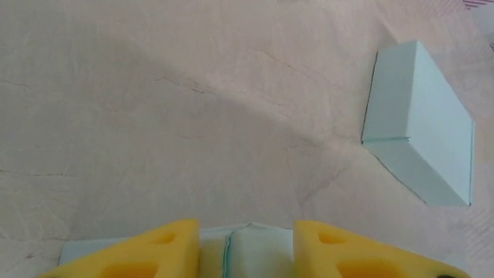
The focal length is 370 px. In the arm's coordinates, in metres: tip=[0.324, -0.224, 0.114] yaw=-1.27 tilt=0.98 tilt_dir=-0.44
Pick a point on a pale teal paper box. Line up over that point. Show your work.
Pale teal paper box: pixel (419, 128)
Spot straight below the gripper: (246, 240)
Gap right in the picture ≈ 0.257 m
Gap up in the picture ≈ 0.055 m
Picture right, in the arm's axes = (cos(yaw), sin(yaw)) = (cos(-1.27), sin(-1.27)) = (0.296, -0.955)
Picture up, in the arm's axes = (-sin(yaw), cos(yaw)) = (0.955, 0.296)
Move = gap right * picture right + gap up * picture up = 0.257 * (0.296, -0.955) + 0.055 * (0.955, 0.296) = (0.129, -0.229) m
Target = tip + move = (0.324, -0.224) + (0.129, -0.229) = (0.453, -0.453) m
Length of the move = sqrt(0.129^2 + (-0.229)^2) = 0.263 m
Lined up before moving (within 0.02 m)? 0.263 >= 0.02, so no
